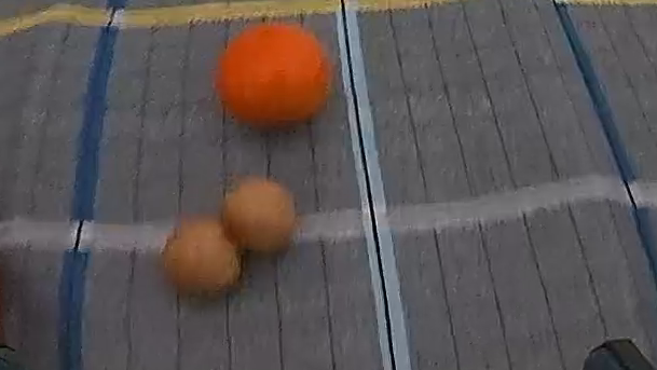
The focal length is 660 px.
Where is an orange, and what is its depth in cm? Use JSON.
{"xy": [275, 71], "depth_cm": 22.9}
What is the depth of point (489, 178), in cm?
23.4
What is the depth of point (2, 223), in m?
0.229
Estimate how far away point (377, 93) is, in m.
0.259
